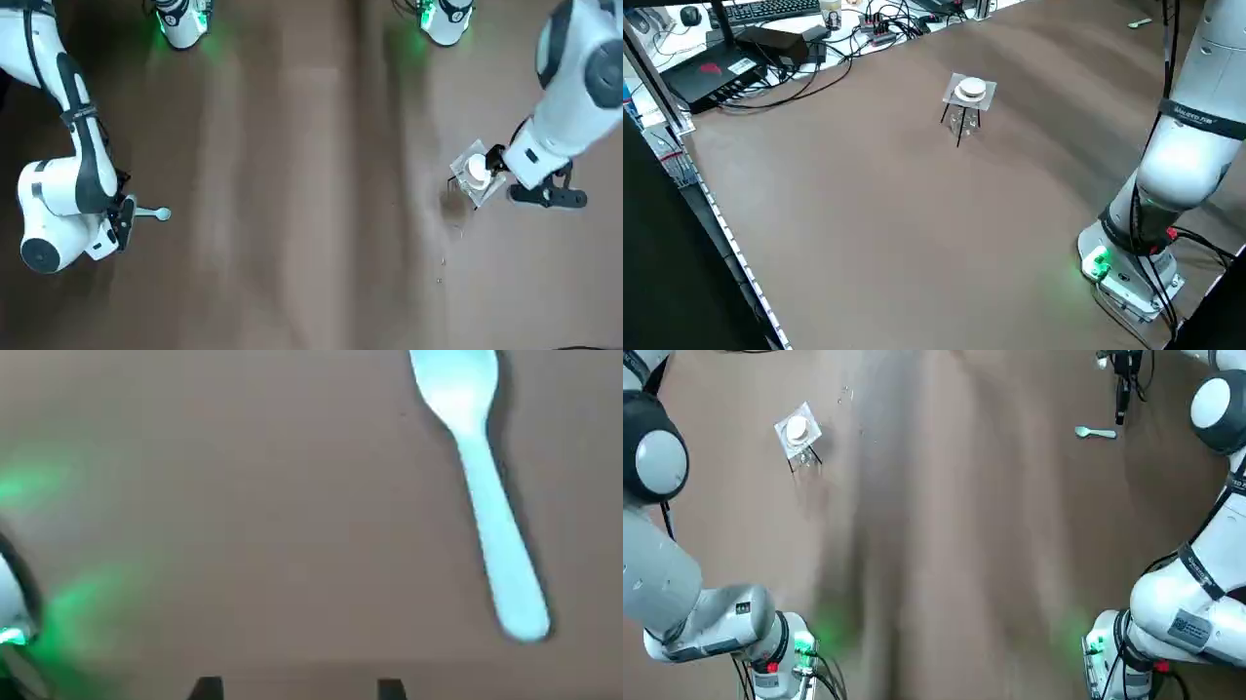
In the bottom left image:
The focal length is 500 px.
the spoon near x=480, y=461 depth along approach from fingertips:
0.066m.
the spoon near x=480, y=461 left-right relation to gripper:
Right.
